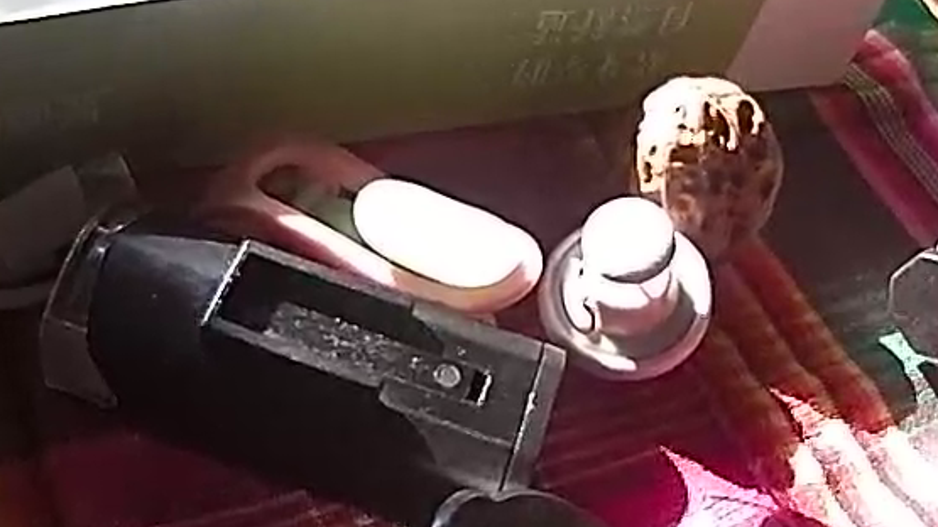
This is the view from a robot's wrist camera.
**If someone viewed this photo upside down, would the pink clip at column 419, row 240 look higher than the walnut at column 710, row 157 to them?**
Yes.

**Which direction word would mislead someone about where the pink clip is relative to the walnut, left or right?**
Right.

**Picture a shutter sliding up over the image from the bottom. Which gets covered first: the walnut or the pink clip?**
The pink clip.

**Which side of the pink clip, right or left in the camera view, faces away from the walnut?**
Left.

